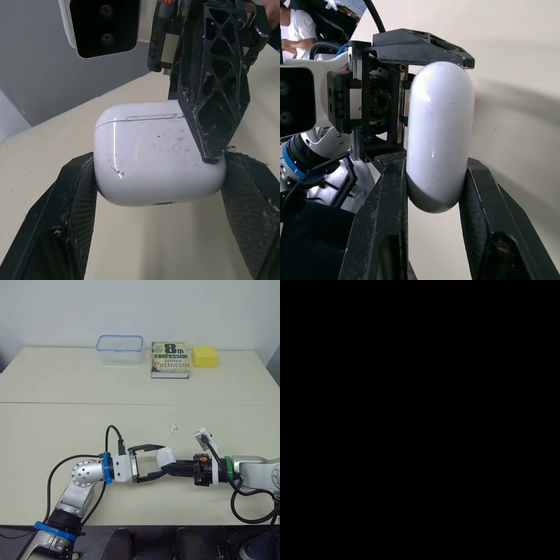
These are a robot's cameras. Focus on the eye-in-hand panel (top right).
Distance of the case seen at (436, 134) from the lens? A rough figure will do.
That's 7 cm.

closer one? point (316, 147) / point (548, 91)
It looks like point (548, 91) is nearer.

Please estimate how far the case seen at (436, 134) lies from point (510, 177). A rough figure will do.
About 11 cm.

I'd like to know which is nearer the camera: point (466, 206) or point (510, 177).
Point (466, 206) is closest.

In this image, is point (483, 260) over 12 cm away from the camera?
no

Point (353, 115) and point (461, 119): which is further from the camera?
I think point (353, 115).

